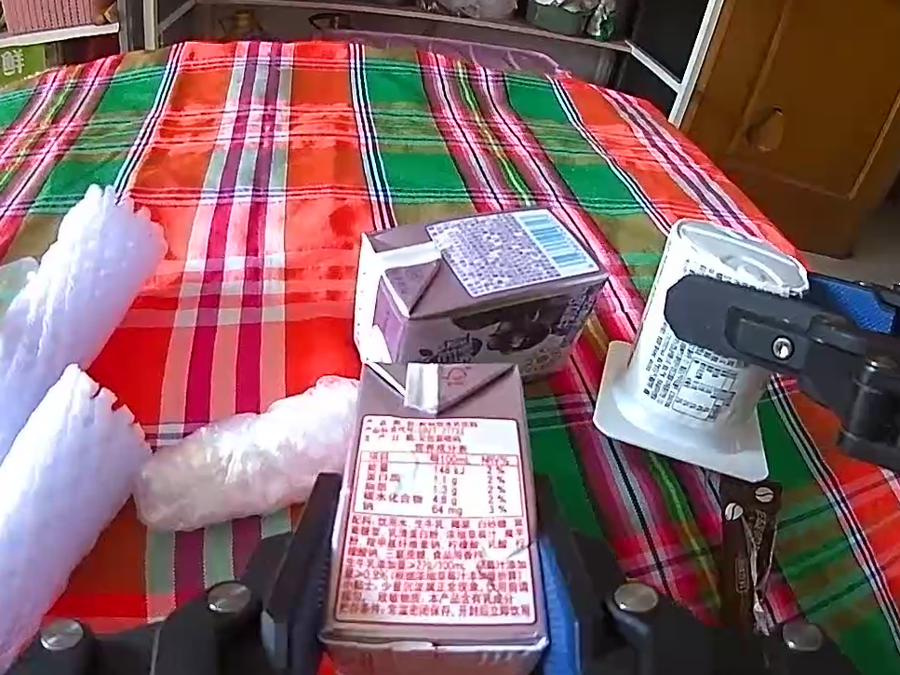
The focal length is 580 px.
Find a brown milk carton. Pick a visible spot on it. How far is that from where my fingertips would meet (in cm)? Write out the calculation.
Where the fingertips would meet: at (428, 489), depth ≈ 13.1 cm
Brown milk carton: at (435, 617), depth ≈ 8.5 cm
Ahead = object depth - fingertip depth = 8.5 - 13.1 = -4.6 cm
Right of the fingertips ≈ 0.1 cm
Down from the fingertips ≈ 1.0 cm
Straight-line distance = √(ahead² + right² + down²) = √((-4.6)² + 0.1² + 1.0²) = 4.7 cm
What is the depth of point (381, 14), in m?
1.090
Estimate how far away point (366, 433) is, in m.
0.115
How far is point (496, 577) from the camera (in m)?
0.091
